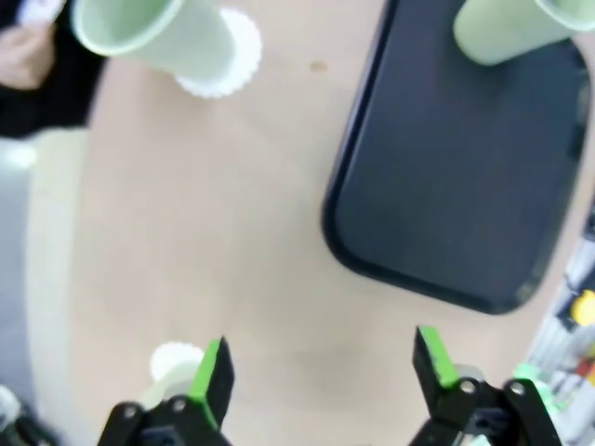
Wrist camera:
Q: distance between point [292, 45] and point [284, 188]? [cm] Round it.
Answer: 15
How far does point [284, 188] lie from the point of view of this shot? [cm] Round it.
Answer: 33
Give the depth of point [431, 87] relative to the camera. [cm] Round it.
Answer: 30
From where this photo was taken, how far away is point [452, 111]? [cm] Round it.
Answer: 30
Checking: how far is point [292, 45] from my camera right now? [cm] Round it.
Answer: 30
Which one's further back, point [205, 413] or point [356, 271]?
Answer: point [356, 271]
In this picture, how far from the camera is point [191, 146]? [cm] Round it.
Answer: 33
